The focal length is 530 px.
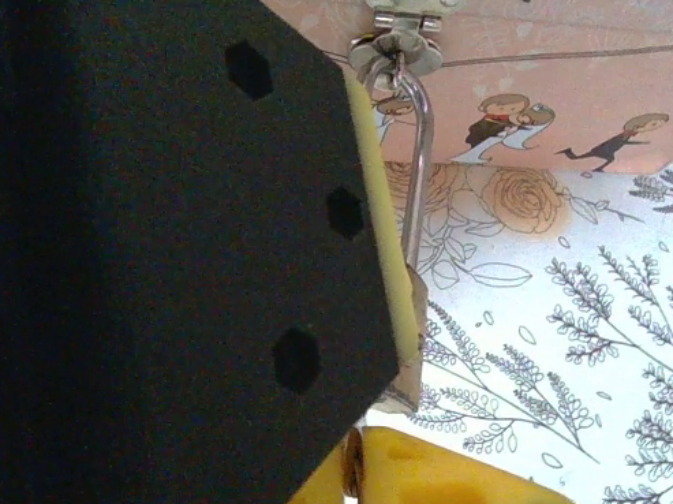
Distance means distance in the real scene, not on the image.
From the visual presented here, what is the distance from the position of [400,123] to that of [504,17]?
49 mm

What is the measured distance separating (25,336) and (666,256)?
0.201 m

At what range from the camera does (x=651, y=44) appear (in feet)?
0.436

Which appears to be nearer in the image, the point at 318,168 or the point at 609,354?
the point at 318,168

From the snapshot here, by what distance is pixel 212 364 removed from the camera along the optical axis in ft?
0.133

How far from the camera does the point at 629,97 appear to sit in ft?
0.505

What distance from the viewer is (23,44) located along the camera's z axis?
1.50 inches

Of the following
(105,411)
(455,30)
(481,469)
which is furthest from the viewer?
(455,30)

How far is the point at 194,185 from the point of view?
4.3 cm

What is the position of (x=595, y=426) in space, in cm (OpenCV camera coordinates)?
(7.8, 5.3, 15.8)

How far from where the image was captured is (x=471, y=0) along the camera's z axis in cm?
11.9

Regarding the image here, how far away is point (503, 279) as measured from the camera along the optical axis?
6.77 inches

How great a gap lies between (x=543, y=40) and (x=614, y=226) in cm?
8.3

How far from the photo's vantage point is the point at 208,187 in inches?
1.71

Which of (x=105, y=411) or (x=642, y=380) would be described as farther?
(x=642, y=380)

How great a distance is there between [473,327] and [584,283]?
1.71 inches

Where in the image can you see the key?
(348, 491)

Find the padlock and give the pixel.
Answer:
[408,380]

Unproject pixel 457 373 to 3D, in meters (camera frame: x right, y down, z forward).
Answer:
(0.036, 0.036, 0.159)
